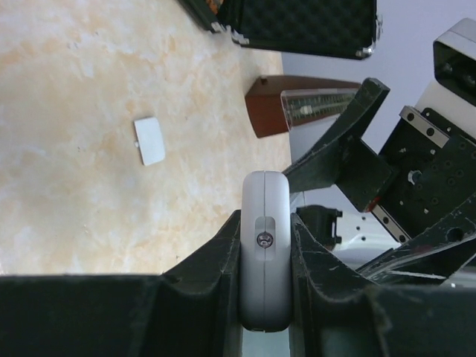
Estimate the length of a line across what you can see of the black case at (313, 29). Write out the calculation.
Real size ≈ 24.9 cm
Endpoints: (206, 29), (379, 29)
Size in pixels = 379 - 206 = 173 px
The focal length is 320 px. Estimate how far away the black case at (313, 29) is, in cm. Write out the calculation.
Distance = focal length × real size / size in pixels = 320 × 24.9 / 173 = 46.1 cm
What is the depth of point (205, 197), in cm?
46.1
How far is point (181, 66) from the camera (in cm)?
41.1
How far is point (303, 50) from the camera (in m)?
0.475
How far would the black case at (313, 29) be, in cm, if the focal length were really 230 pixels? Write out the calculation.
Distance = focal length × real size / size in pixels = 230 × 24.9 / 173 = 33.1 cm
